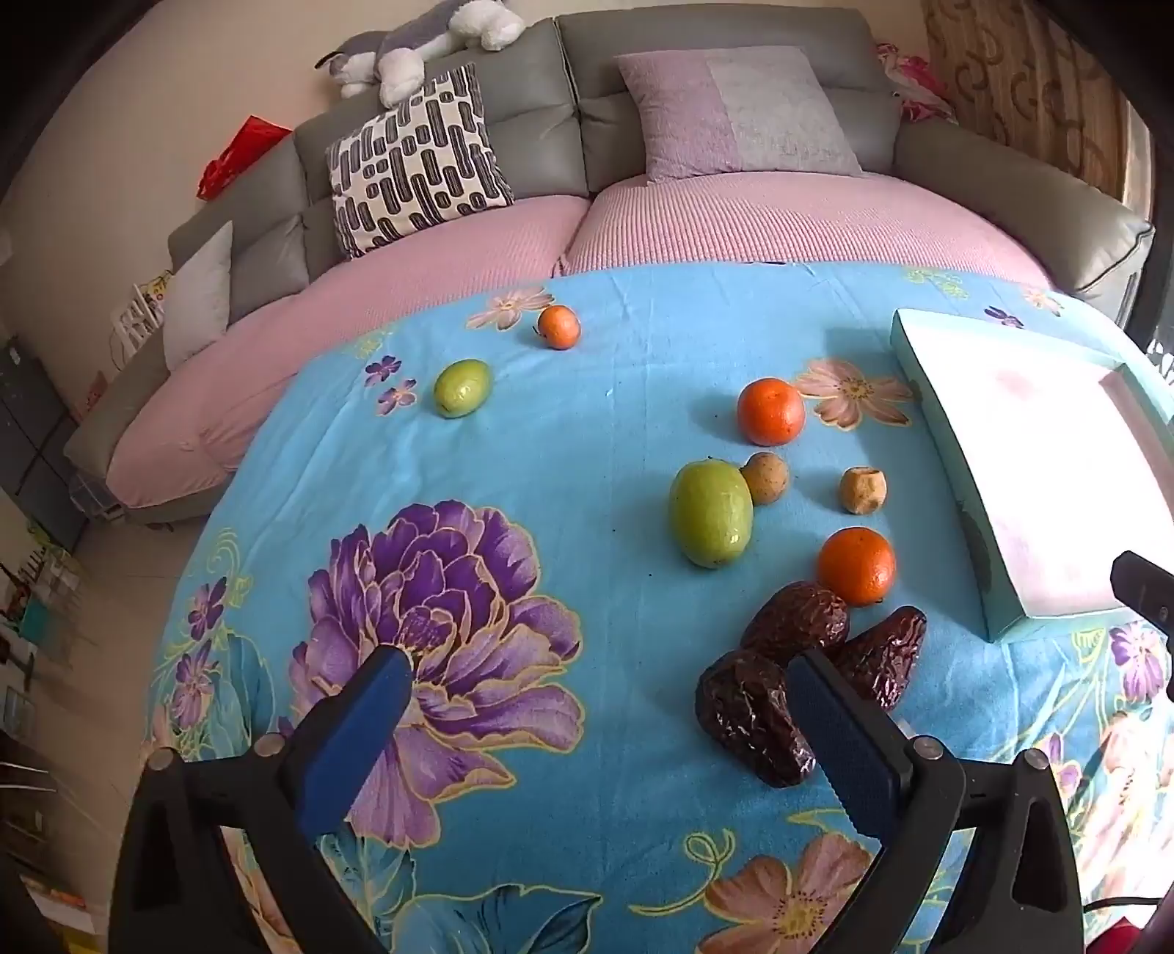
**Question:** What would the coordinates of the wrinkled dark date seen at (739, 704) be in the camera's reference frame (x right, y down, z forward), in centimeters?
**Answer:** (4.9, 6.3, 13.7)

